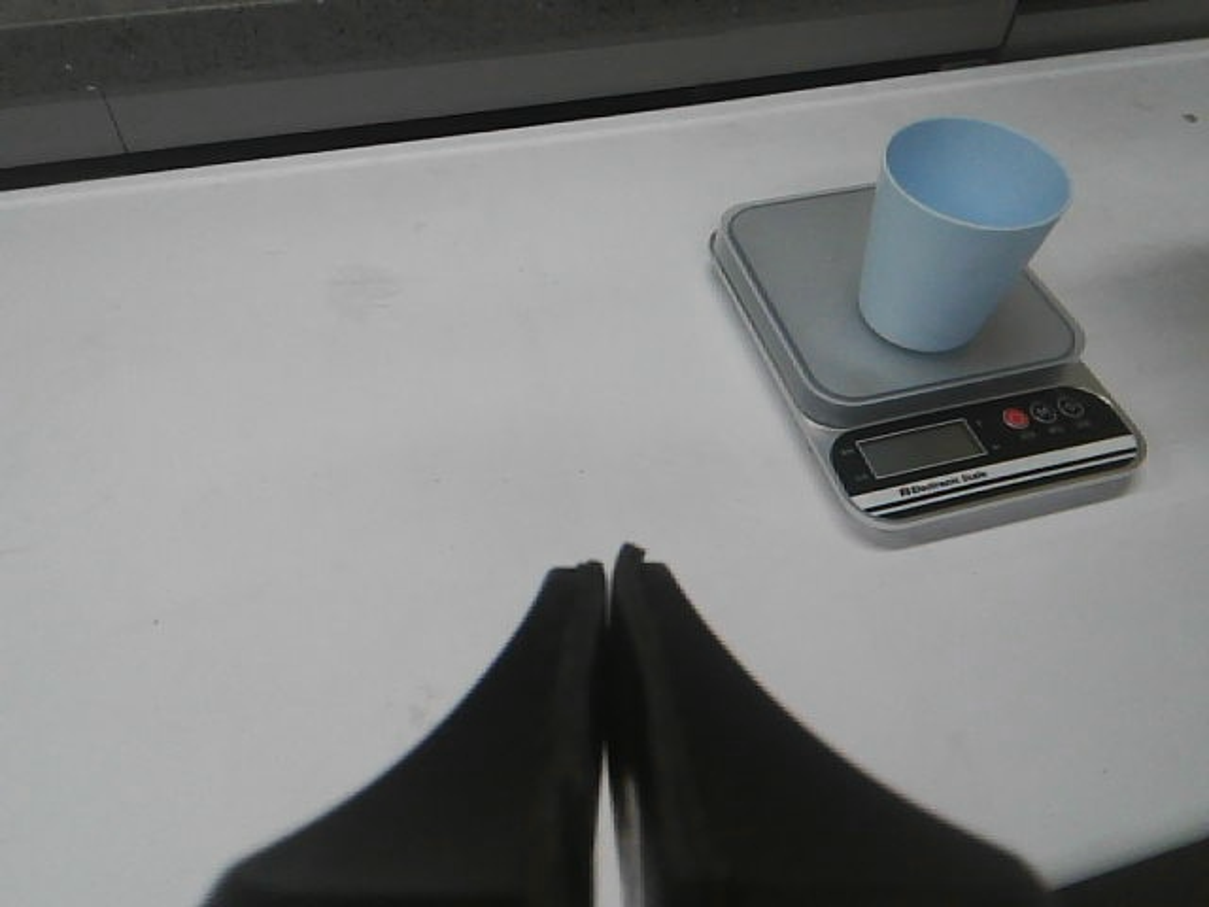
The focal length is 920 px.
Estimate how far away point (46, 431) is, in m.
0.432
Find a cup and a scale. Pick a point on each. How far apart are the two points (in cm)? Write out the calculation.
Cup: pixel (968, 199), depth ≈ 42.1 cm
Scale: pixel (996, 429), depth ≈ 42.4 cm
Gap in the image plane ≈ 10.5 cm
Depth gap = 42.4 - 42.1 = 0.3 cm
Straight-line distance = √(gap in the image plane² + depth gap²) = √(10.5² + 0.3²) = 10.5 cm
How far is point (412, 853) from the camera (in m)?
0.061
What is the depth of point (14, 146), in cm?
53.3
